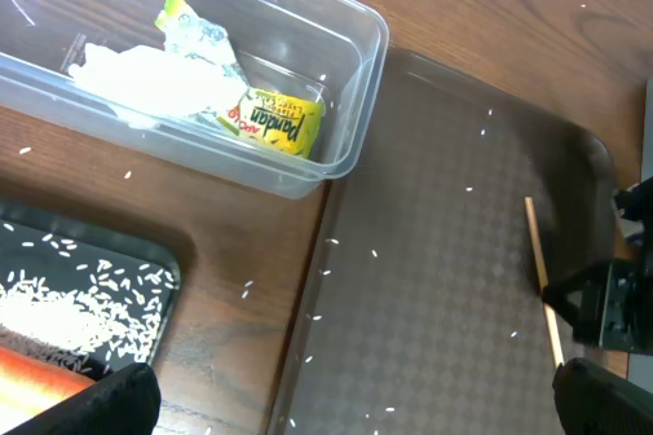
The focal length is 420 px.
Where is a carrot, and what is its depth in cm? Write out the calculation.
Pixel: (23, 382)
Edges: (0, 400), (18, 353)
Span in the image = √((18 - 0)² + (400 - 353)²) = 50 px
True span ≈ 2.9 cm
Distance = focal length · true span / span in the image = 420 · 2.9 / 50 = 24.4 cm
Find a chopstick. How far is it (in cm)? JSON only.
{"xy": [529, 201], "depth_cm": 42.2}
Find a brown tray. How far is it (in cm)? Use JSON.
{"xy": [409, 347], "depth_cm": 35.3}
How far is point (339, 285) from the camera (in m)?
0.34
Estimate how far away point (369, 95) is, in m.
0.28
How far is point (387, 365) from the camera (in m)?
0.34
